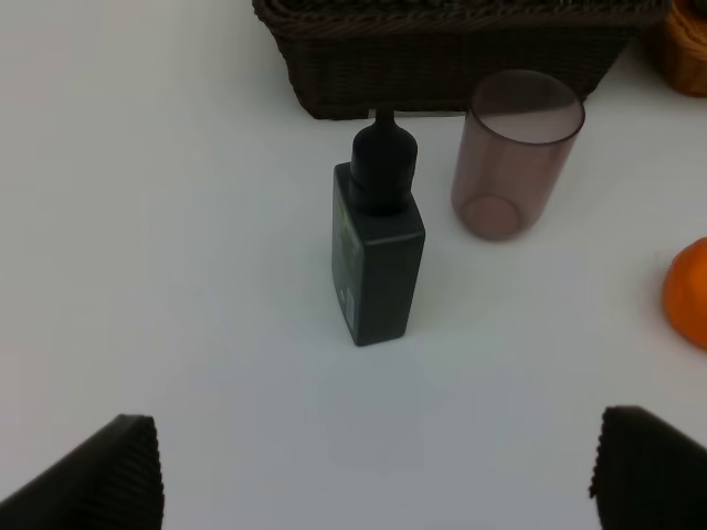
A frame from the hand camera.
<question>If the robot grabbed the orange seen at column 686, row 281 when it meant to grab the mauve cup, did it err to the left or right?</question>
<answer>right</answer>
<question>If the mauve cup and the orange seen at column 686, row 281 swapped places, which one would move rightward in the picture, the orange seen at column 686, row 281 or the mauve cup?</question>
<answer>the mauve cup</answer>
<question>With y measured upward from the image's bottom edge, which of the orange seen at column 686, row 281 or the mauve cup comes first when sorting by y ascending?</question>
<answer>the orange</answer>
